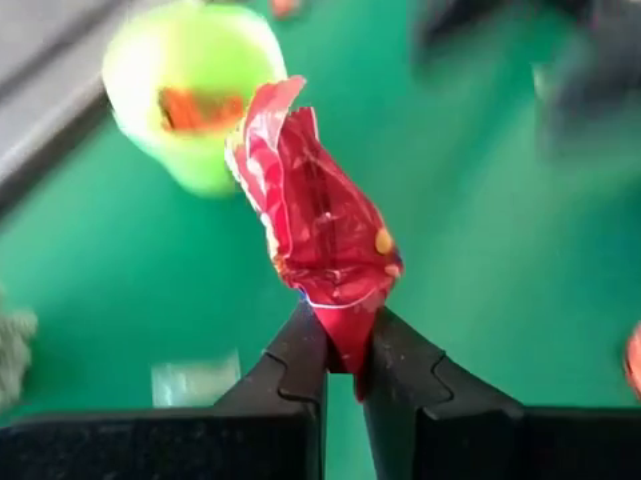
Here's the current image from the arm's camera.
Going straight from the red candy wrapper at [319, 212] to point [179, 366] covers 33.2 cm.
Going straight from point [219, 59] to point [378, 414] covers 41.3 cm.
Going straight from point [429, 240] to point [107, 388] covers 32.8 cm.
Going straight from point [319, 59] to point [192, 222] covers 25.3 cm.
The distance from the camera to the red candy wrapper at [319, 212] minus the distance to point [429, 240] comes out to -34.6 cm.
